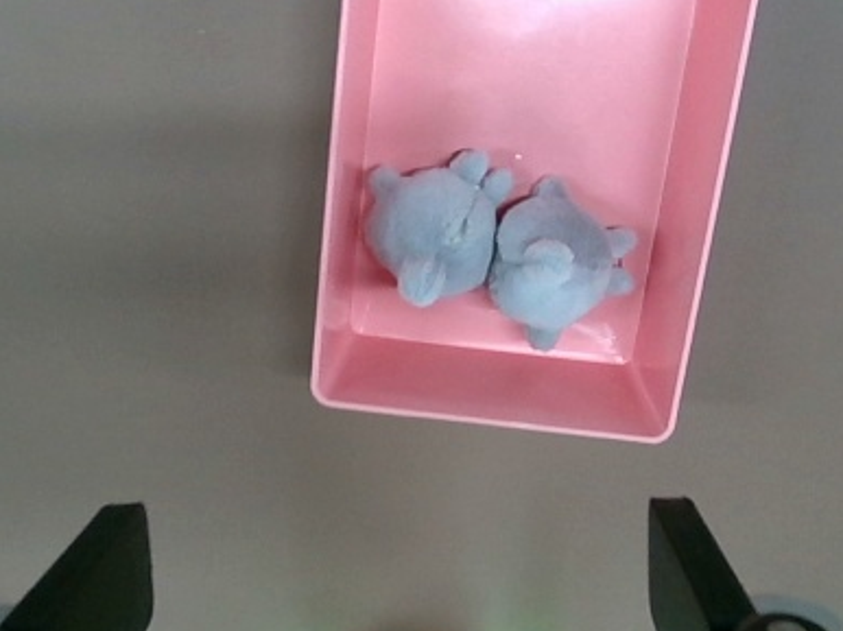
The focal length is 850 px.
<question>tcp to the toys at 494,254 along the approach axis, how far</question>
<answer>43.2 cm</answer>
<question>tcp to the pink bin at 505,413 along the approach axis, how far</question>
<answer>40.1 cm</answer>
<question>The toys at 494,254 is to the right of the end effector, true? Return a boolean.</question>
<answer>true</answer>
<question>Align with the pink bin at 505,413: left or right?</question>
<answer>right</answer>
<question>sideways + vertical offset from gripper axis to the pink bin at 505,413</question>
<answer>right: 4.9 cm, down: 12.9 cm</answer>
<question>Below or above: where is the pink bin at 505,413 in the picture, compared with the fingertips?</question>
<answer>above</answer>
